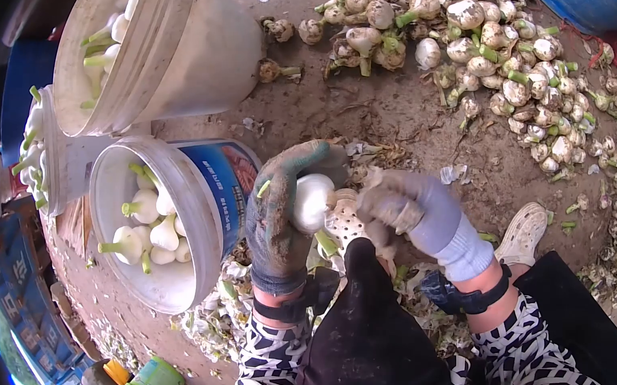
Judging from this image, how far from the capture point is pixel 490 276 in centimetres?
19.0

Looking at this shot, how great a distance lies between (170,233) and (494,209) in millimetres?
695

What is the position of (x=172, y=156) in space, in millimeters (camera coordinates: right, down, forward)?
(-178, -46, 285)

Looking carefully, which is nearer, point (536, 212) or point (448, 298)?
point (448, 298)

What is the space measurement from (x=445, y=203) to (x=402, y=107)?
1.080 ft

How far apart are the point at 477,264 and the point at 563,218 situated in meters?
0.594

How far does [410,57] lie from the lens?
41.4cm

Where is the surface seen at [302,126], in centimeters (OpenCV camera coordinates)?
(-1.4, -14.0, 51.4)

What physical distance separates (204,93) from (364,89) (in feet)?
1.010

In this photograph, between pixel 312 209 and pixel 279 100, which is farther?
pixel 279 100

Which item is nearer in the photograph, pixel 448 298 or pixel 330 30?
pixel 448 298

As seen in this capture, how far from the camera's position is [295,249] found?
22.3cm

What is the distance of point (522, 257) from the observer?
384 mm

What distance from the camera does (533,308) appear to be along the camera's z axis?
17.9cm

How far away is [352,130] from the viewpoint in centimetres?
49.1

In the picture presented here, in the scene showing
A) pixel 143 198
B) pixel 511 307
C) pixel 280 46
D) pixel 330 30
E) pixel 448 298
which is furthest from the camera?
pixel 280 46

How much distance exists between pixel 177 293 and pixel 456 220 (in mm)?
457

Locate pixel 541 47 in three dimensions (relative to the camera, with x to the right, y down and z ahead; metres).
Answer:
(0.462, -0.311, 0.265)

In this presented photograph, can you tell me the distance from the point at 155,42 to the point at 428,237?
351 mm

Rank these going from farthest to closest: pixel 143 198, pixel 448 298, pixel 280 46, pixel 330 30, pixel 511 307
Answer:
pixel 280 46
pixel 330 30
pixel 143 198
pixel 448 298
pixel 511 307

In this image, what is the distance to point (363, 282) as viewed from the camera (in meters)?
0.294

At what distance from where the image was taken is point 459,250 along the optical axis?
18.9 centimetres

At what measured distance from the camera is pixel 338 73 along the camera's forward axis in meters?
0.456
